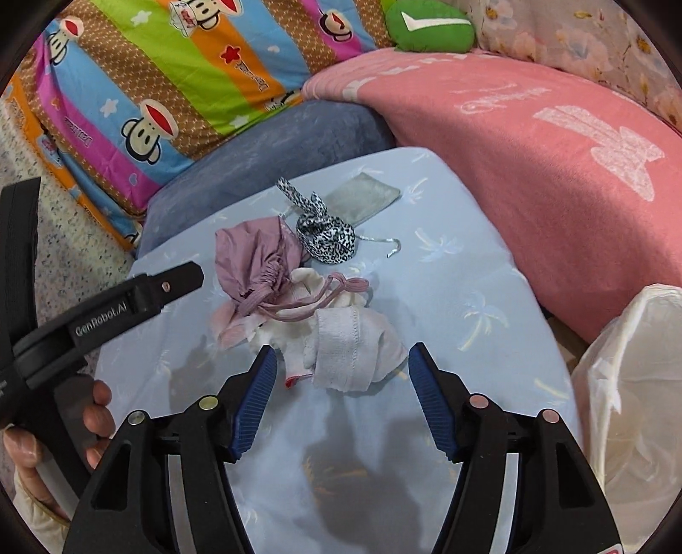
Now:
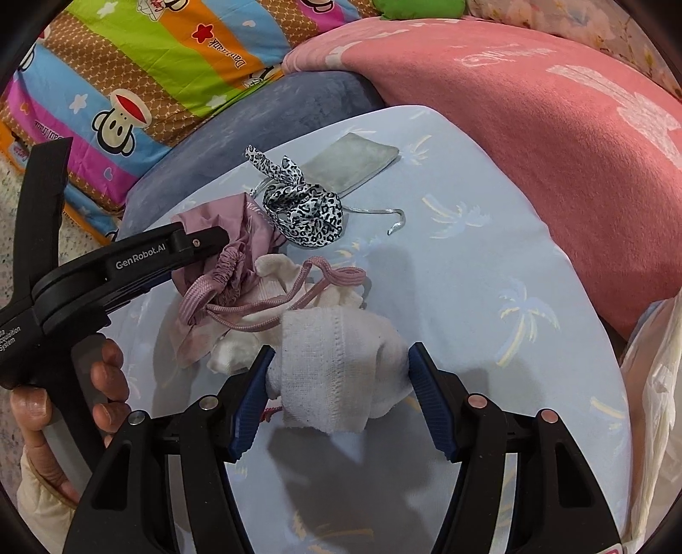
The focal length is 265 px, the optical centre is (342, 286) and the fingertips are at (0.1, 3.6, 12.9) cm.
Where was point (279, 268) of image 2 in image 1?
[307, 277]
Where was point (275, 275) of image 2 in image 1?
[303, 283]
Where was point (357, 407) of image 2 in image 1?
[364, 376]
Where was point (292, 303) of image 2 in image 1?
[318, 303]
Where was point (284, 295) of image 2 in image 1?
[310, 297]
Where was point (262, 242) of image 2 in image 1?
[295, 257]
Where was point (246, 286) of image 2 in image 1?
[282, 289]
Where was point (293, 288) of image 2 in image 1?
[319, 293]
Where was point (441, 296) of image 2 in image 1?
[422, 301]
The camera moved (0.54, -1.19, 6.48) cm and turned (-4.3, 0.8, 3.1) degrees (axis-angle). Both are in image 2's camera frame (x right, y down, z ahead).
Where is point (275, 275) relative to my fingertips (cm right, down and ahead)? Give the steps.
Same point in image 1: (303, 283)
Lens distortion: too large to triangulate
Depth ≈ 16.0 cm
Right of the camera ≈ -4.2 cm
Down from the camera ≈ -0.7 cm
From the fingertips = (right, down, depth) − fingertips = (-4.2, -0.7, 16.0) − (0.1, 3.6, 12.9) = (-4.3, -4.3, 3.1) cm
Would the fingertips close on that exact spot? no
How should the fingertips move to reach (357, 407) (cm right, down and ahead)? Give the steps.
Same point in image 1: (364, 376)
Lens distortion: too large to triangulate
Depth ≈ 9.9 cm
Right of the camera ≈ 0.6 cm
Down from the camera ≈ 4.9 cm
From the fingertips = (right, down, depth) − fingertips = (0.6, 4.9, 9.9) − (0.1, 3.6, 12.9) = (0.5, 1.3, -3.0) cm
Would the fingertips close on that exact spot? maybe
